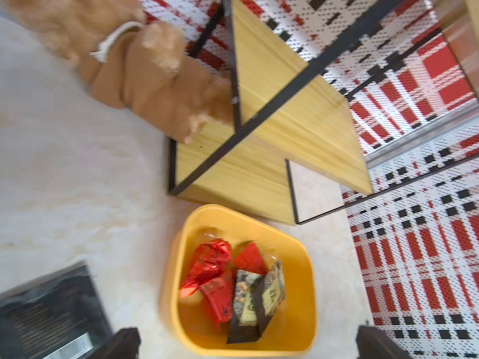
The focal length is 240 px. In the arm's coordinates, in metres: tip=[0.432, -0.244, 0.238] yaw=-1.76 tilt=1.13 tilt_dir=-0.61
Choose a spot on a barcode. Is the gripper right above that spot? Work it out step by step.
Barcode: at (74, 349)
Where the gripper would land: (105, 342)
Offset right in the image ≈ -0.027 m
Offset up in the image ≈ -0.005 m
Image right, in the arm's axes = (cos(yaw), sin(yaw)) = (cos(-1.76), sin(-1.76)) = (-0.188, -0.982)
Image up, in the arm's axes = (-sin(yaw), cos(yaw)) = (0.982, -0.188)
Move = offset right · image right + offset up · image up = -0.027 · (-0.188, -0.982) + (-0.005) · (0.982, -0.188) = (0.000, 0.027) m
New position = tip + move = (0.432, -0.244) + (0.000, 0.027) = (0.432, -0.217) m
Distance to move = √(0.000² + 0.027²) = 0.027 m
Lined up (within 0.02 m)? 0.027 ≥ 0.02, so no
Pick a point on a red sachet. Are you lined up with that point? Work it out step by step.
Red sachet: at (212, 257)
Where the gripper would land: (105, 342)
Offset right in the image ≈ 0.087 m
Offset up in the image ≈ 0.089 m
Image right, in the arm's axes = (cos(yaw), sin(yaw)) = (cos(-1.76), sin(-1.76)) = (-0.188, -0.982)
Image up, in the arm's axes = (-sin(yaw), cos(yaw)) = (0.982, -0.188)
Move = offset right · image right + offset up · image up = 0.087 · (-0.188, -0.982) + 0.089 · (0.982, -0.188) = (0.071, -0.102) m
New position = tip + move = (0.432, -0.244) + (0.071, -0.102) = (0.503, -0.346) m
Distance to move = √(0.071² + (-0.102)²) = 0.124 m
Lined up (within 0.02 m)? 0.124 ≥ 0.02, so no
